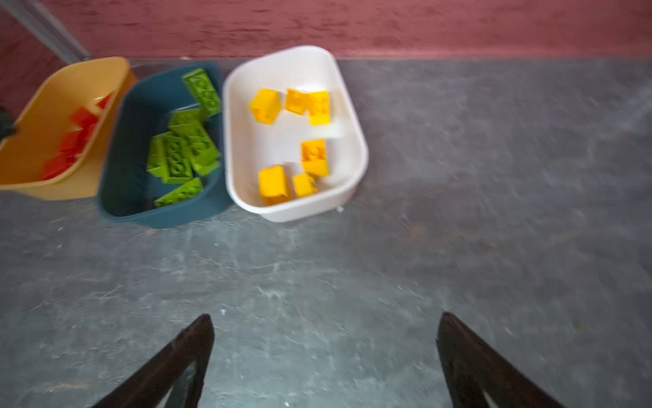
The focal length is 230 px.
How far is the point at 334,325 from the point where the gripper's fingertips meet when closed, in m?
0.174

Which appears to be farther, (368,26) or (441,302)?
(368,26)

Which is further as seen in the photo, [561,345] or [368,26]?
[368,26]

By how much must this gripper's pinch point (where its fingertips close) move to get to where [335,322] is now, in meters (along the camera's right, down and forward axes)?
(0.016, 0.077, 0.156)

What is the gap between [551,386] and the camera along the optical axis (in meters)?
0.207

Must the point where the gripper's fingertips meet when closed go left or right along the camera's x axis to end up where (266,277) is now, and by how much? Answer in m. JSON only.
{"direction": "left", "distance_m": 0.067}

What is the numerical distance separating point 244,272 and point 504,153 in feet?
1.212

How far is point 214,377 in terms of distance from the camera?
0.243 m

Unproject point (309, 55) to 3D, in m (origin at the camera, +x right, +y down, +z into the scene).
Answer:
(-0.020, -0.204, 0.352)

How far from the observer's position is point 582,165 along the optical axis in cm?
28.5

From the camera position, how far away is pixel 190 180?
1.057ft

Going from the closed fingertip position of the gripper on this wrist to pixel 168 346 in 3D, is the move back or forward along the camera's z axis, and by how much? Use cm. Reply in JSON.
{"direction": "back", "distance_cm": 1.8}

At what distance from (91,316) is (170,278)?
0.105 meters

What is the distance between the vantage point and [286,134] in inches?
14.39

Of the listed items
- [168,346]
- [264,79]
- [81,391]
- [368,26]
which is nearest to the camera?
[168,346]

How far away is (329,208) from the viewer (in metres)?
0.296

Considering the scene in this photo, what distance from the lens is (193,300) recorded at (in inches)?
11.01

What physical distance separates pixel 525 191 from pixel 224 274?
384 millimetres

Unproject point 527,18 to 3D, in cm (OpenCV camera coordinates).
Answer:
(31.5, -25.7, 35.0)

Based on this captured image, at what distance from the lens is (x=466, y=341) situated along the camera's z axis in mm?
76

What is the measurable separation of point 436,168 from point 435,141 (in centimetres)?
4.3

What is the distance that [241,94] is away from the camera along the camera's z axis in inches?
14.14

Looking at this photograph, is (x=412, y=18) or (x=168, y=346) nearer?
(x=168, y=346)

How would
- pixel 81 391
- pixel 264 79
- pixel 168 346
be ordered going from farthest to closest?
1. pixel 264 79
2. pixel 81 391
3. pixel 168 346

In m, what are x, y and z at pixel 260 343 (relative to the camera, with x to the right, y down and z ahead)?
(-0.068, 0.149, 0.251)

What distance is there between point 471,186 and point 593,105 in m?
0.214

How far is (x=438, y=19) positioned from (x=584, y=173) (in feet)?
0.958
